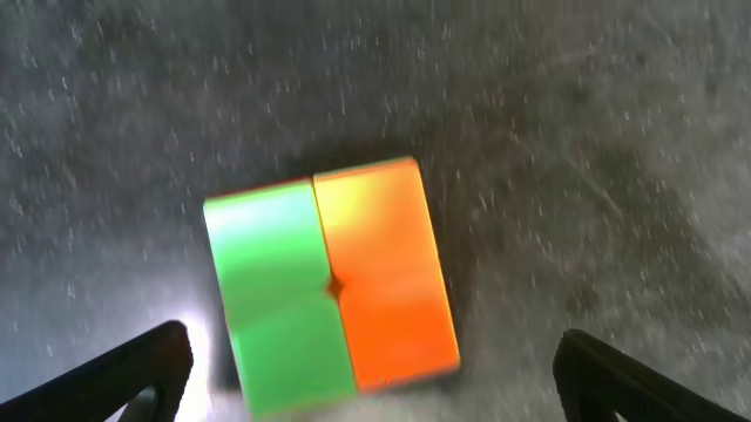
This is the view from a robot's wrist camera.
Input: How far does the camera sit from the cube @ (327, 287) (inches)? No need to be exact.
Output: 4
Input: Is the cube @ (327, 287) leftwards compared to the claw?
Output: yes
